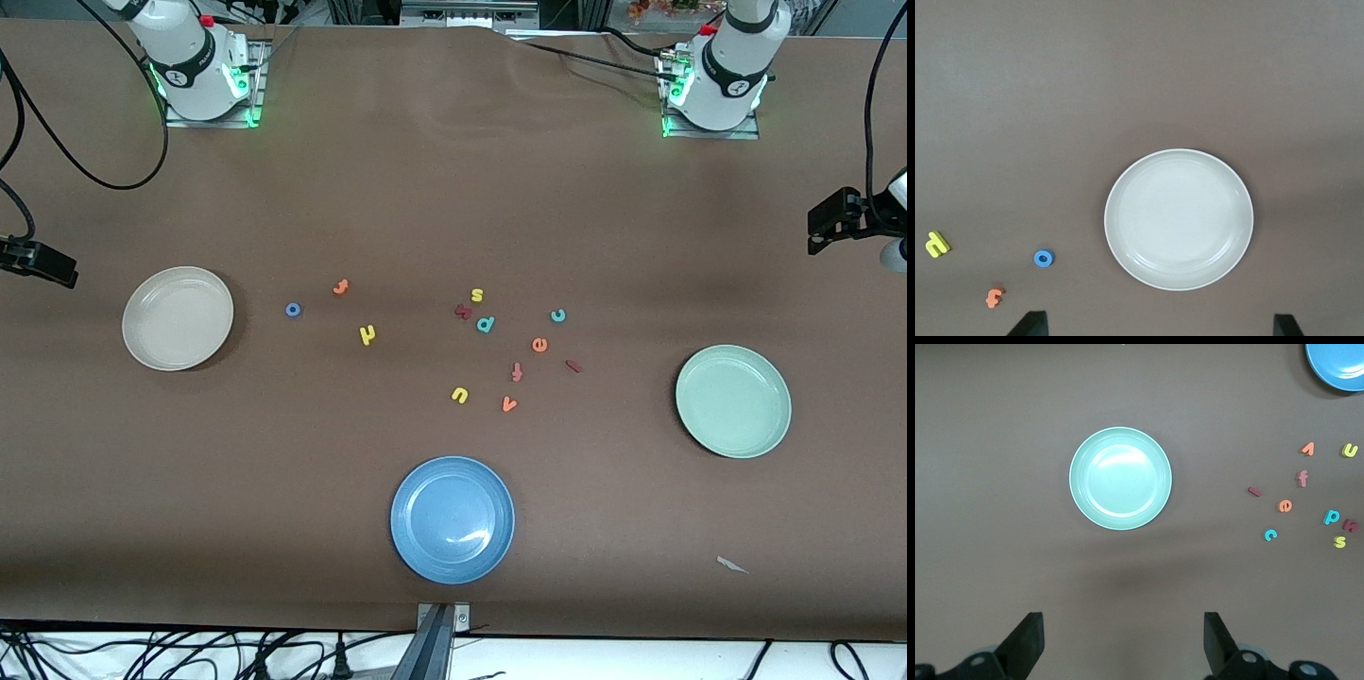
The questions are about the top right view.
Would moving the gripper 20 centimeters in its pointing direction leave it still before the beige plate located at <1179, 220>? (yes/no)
yes

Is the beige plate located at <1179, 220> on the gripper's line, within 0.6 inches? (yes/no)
no

